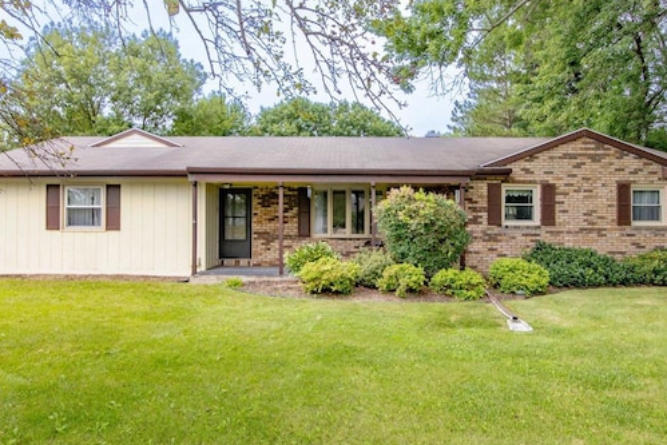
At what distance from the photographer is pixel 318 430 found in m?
3.30

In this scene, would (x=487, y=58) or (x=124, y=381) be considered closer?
(x=124, y=381)

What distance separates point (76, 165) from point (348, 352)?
9.04 meters

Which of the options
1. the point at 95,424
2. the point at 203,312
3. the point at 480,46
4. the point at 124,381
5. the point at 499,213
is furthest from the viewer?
the point at 499,213

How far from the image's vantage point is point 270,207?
11767 millimetres

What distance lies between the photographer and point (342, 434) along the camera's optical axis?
3241 millimetres

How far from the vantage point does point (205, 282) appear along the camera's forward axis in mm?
9521

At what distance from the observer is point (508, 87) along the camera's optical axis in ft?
79.9

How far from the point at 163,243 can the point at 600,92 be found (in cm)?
1380

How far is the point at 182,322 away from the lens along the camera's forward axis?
20.8 feet

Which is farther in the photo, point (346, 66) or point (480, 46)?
point (480, 46)

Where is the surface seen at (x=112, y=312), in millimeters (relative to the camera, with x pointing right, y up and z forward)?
(-3455, -1395, 6950)

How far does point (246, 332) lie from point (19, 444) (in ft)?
9.41

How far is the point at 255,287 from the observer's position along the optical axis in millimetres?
8942

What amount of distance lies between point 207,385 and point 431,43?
633 cm

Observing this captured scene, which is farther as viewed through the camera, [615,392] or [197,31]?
[615,392]

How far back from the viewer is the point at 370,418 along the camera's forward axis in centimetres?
346

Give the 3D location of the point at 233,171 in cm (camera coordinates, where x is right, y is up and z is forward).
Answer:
(-230, 119, 995)

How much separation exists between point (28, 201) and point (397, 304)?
914cm

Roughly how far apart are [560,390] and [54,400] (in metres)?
4.47

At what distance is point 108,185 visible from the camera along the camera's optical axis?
34.8 feet

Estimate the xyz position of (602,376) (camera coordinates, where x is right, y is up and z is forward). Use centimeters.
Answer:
(268, -153, 424)

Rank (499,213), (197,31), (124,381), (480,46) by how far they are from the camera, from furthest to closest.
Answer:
1. (499,213)
2. (480,46)
3. (124,381)
4. (197,31)
